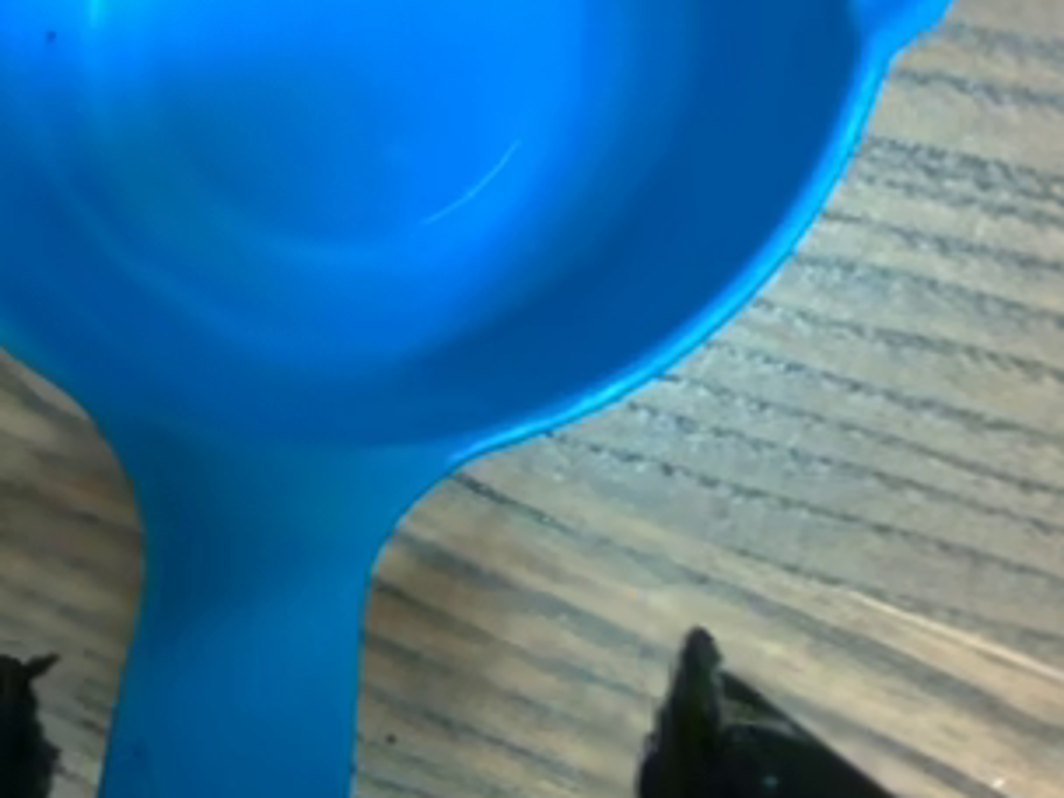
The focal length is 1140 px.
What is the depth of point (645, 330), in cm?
9.0
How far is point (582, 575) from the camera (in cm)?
13.6
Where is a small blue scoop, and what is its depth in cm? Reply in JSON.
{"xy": [358, 5], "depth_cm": 13.2}
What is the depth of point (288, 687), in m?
0.09
